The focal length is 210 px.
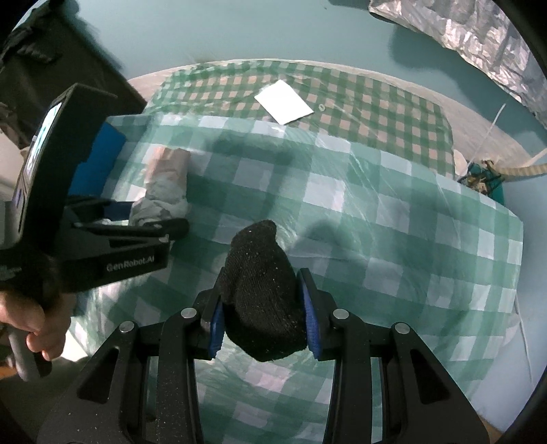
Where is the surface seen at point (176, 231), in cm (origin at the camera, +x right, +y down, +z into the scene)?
(-7.6, 0.9, 17.1)

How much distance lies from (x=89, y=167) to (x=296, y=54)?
2.301ft

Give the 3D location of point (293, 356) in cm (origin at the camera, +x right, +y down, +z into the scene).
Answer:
(2.5, 11.9, 15.6)

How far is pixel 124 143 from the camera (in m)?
0.25

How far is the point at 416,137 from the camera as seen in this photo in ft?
1.63

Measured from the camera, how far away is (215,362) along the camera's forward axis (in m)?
0.17

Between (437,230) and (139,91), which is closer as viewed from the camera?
(437,230)

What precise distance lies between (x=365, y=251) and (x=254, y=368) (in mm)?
145

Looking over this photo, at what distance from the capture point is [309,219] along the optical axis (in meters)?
0.18

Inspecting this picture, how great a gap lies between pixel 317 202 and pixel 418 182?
0.356ft

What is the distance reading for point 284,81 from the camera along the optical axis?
59.7cm

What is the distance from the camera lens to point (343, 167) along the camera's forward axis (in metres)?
0.18

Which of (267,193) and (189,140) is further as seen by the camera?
(189,140)

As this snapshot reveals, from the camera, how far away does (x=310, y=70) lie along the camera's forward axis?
0.56m

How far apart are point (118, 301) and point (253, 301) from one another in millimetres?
210

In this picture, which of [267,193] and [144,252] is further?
[267,193]

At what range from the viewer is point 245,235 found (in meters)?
0.11

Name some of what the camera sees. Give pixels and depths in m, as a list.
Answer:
- smaller-checked bedding (375,112): 0.541 m
- fuzzy black knit sock (262,290): 0.096 m
- white card (285,101): 0.586 m
